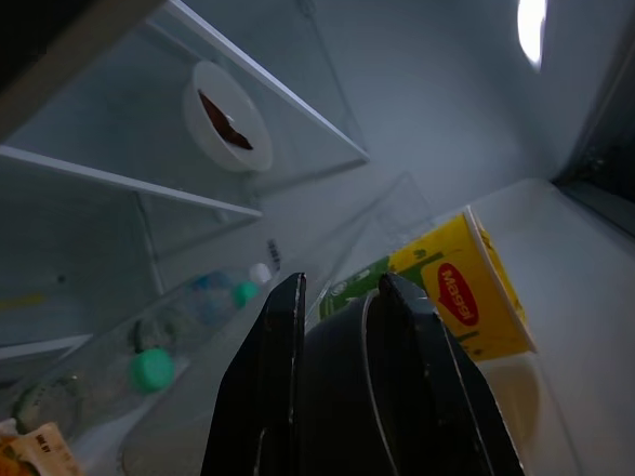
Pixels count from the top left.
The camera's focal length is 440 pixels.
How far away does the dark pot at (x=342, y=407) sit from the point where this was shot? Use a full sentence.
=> The dark pot at (x=342, y=407) sits 88 millimeters from the camera.
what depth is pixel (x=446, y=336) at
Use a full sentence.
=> From where the picture was taken, pixel (x=446, y=336) is about 82 millimeters away.
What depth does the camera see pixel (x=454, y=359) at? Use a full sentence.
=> The distance from the camera to pixel (x=454, y=359) is 77 millimeters.
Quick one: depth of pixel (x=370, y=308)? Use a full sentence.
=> Pixel (x=370, y=308) has a depth from the camera of 107 millimeters.
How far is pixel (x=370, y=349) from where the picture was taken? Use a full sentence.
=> The distance between the camera and pixel (x=370, y=349) comes out to 98 millimeters.
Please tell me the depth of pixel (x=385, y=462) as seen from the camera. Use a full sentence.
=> From the viewpoint of this photo, pixel (x=385, y=462) is 78 millimeters away.
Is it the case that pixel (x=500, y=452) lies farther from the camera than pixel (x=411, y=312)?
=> No
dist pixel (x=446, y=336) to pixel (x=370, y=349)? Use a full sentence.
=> Pixel (x=446, y=336) and pixel (x=370, y=349) sit about 21 millimeters from each other.
